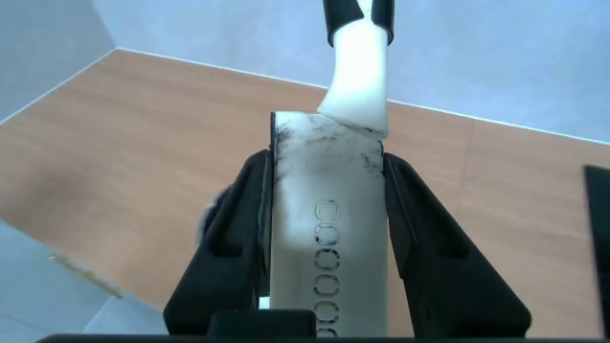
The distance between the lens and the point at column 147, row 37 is 952 mm.
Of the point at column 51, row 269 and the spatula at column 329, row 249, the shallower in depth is the spatula at column 329, row 249.
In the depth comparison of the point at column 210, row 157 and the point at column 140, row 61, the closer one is the point at column 210, row 157.
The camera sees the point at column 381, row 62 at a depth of 167 mm.
